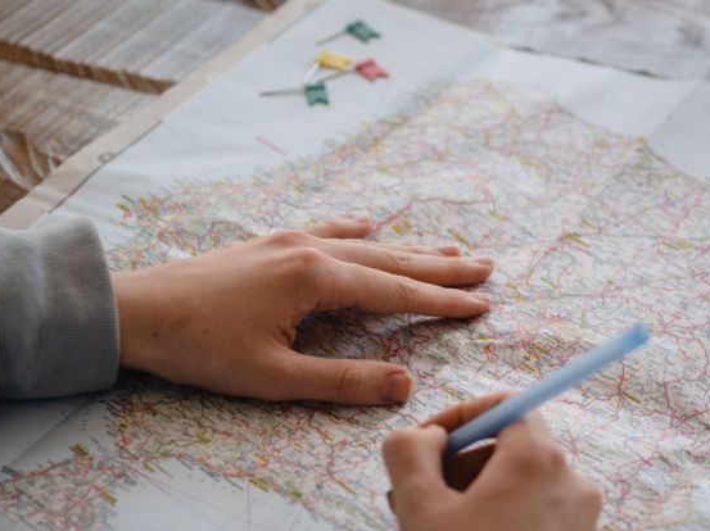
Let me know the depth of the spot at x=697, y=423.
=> Roughly 55.8 centimetres.
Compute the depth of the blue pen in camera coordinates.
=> 46.2 centimetres from the camera.
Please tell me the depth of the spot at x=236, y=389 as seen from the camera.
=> Around 56.2 centimetres.
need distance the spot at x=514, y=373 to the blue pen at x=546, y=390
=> Roughly 12.2 centimetres in a straight line.
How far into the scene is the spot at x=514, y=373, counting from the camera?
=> Approximately 58.4 centimetres.
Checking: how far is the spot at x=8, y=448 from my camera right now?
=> Roughly 54.4 centimetres.
